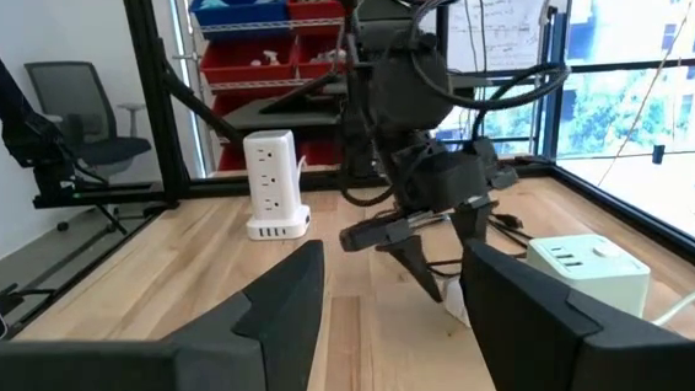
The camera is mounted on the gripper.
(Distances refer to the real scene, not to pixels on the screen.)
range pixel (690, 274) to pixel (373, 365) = 36 centimeters
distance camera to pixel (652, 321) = 35 centimeters
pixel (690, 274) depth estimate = 42 centimeters
